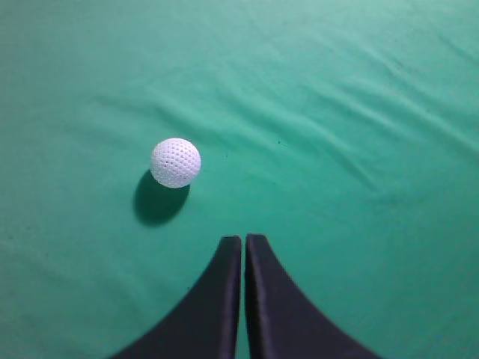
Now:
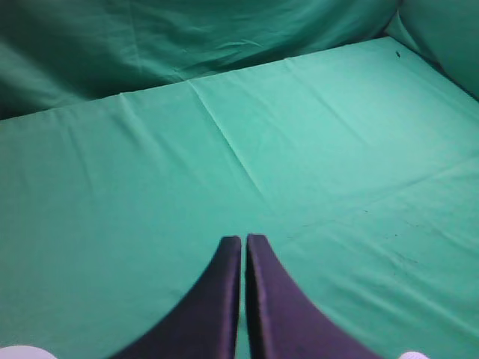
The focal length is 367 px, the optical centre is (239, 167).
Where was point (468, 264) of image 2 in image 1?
[474, 75]
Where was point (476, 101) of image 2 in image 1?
out of view
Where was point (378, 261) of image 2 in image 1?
[372, 68]
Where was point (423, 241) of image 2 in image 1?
[427, 48]
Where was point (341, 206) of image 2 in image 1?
[331, 2]
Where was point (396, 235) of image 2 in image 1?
[395, 39]
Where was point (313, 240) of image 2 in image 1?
[294, 41]
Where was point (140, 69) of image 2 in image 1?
out of view
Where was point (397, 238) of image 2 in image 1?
[397, 44]
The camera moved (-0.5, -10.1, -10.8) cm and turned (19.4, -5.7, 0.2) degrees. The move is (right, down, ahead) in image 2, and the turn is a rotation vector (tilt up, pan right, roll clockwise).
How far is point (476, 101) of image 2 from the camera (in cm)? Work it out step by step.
Same point in image 1: out of view, so can't triangulate
Depth by eye: about 80.0 cm
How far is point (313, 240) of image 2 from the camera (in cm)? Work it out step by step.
Same point in image 1: (294, 41)
Lens distortion: small
Corrected for the turn = (294, 41) rotated by (-19.4, 5.7, -0.2) degrees = (328, 169)
Parallax in y = 169 - 240 = -71 px
Pixels from centre = 169 - 167 = 2 px
Depth = (focal length * move down - pixels from centre * move ahead) / parallax = (367 * (-10.1) - 2 * (-10.8)) / (-71) = (-3706.7 - (-21.6)) / (-71) = -3685.1 / (-71) = 51.9 cm
